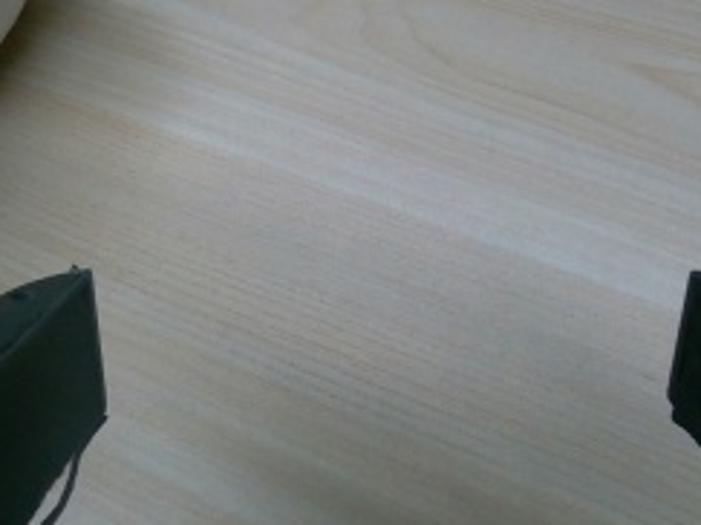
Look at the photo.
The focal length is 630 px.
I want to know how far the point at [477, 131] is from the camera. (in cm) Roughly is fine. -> It's 17 centimeters away.
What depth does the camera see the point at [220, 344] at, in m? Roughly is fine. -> Its depth is about 0.15 meters.
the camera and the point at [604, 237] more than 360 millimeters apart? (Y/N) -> N
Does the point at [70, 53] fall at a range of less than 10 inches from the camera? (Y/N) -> Y
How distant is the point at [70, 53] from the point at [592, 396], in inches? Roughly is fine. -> Roughly 7 inches in a straight line.
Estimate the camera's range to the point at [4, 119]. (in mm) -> Its depth is about 181 millimeters.
